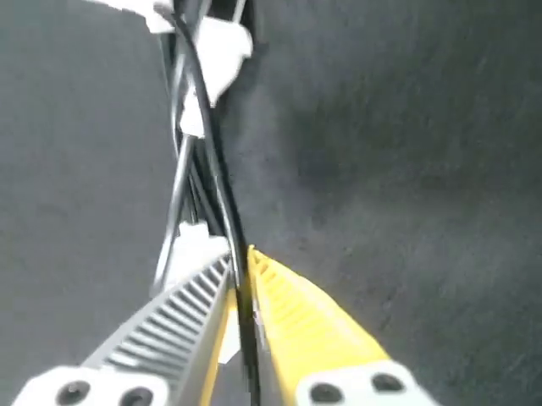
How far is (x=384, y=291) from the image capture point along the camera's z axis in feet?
0.490

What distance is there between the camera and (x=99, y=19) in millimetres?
155

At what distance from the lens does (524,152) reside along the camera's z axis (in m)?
0.123

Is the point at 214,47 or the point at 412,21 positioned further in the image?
the point at 214,47

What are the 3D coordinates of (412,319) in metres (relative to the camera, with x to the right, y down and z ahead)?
(0.059, 0.047, 0.150)

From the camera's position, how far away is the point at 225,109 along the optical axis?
145mm

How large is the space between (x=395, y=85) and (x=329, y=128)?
25mm

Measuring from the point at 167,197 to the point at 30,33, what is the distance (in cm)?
9.0

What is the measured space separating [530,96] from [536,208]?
0.037 metres

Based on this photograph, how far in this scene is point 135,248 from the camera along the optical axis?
18.1 cm

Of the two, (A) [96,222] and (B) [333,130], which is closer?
(B) [333,130]

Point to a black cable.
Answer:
(212, 152)

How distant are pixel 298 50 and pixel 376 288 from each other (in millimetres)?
93

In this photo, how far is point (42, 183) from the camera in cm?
18.3

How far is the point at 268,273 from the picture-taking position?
11.6cm

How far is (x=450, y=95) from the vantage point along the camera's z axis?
0.124 meters

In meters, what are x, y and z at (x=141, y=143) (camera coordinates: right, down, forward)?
(-0.052, -0.024, 0.166)

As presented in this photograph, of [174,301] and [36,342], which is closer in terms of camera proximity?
[174,301]
